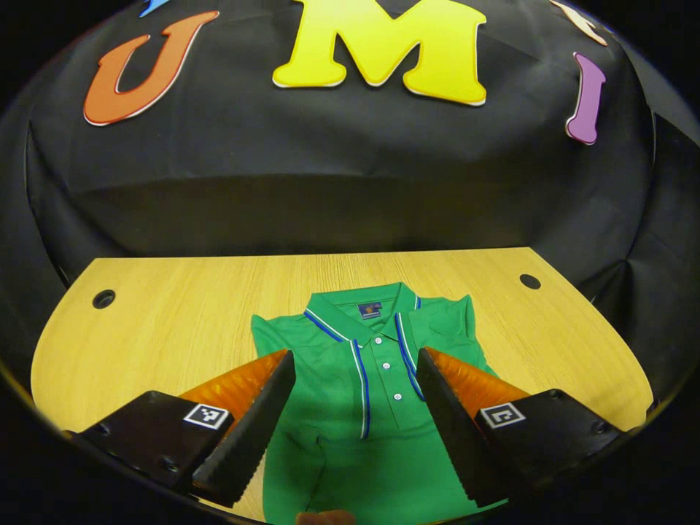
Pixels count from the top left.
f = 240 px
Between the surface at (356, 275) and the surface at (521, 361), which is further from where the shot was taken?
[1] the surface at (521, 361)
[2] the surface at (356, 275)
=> [2]
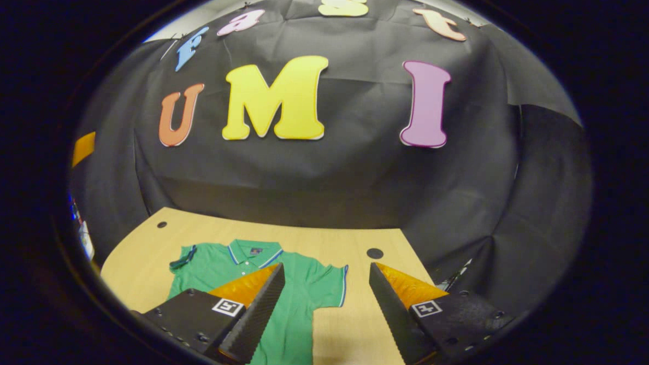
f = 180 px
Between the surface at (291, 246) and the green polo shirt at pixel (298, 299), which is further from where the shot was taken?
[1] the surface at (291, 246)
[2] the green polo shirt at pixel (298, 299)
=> [1]
